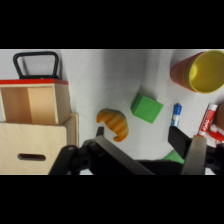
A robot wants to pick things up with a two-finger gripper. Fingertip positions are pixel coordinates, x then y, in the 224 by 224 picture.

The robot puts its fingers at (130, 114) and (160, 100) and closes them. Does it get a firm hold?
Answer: Yes

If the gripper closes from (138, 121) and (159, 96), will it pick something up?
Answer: Yes

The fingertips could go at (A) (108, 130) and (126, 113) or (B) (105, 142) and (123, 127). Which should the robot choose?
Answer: A

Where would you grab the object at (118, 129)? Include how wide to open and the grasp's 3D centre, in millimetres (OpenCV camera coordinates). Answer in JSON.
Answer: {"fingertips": [[108, 129], [127, 114]], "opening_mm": 73, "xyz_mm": [15, 26, 358]}

